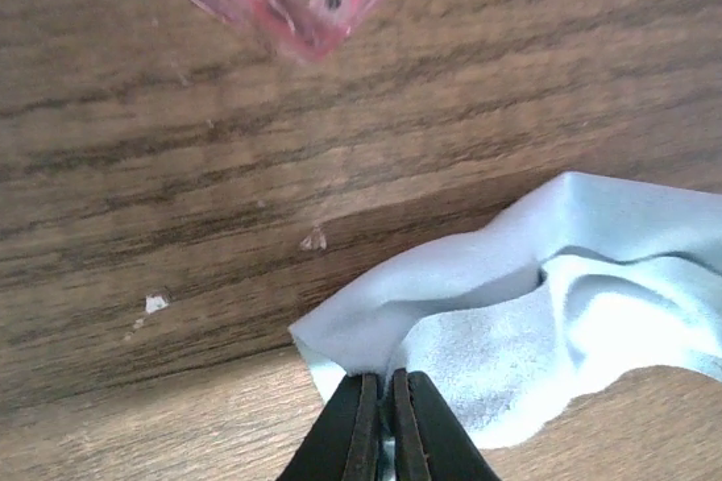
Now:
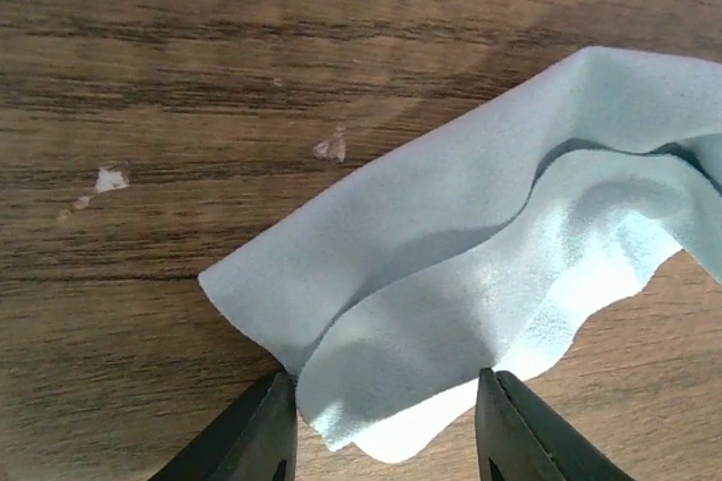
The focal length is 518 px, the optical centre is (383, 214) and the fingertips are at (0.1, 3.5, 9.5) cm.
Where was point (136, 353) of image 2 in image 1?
[200, 425]
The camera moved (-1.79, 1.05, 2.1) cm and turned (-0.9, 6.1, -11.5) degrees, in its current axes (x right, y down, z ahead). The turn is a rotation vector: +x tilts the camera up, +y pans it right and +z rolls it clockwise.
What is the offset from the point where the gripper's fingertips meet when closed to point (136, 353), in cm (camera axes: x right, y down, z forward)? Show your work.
Match in image 1: (200, 425)
Lens distortion: small
With the camera's turn undone = (200, 425) rotated by (0.9, -6.1, 11.5) degrees = (97, 378)
Disparity in x = 97 - 136 = -39 px
Pixels from centre = 97 - 383 = -286 px
Depth = (focal length * move right - pixels from centre * move ahead) / disparity = (518 * (-1.79) - (-286) * 2.1) / (-39) = (-927.22 - (-600.6)) / (-39) = -326.62 / (-39) = 8.4 cm
Right of the camera = (x - centre x) * depth / focal length = (136 - 383) * 8.4 / 518 = -4.0 cm
Down from the camera = (y - centre y) * depth / focal length = (353 - 214) * 8.4 / 518 = 2.3 cm
Offset = (right, down, depth) - fingertips = (-4.0, 2.3, 8.4) - (0.1, 3.5, 9.5) = (-4.1, -1.2, -1.1) cm
Between the fingers? maybe
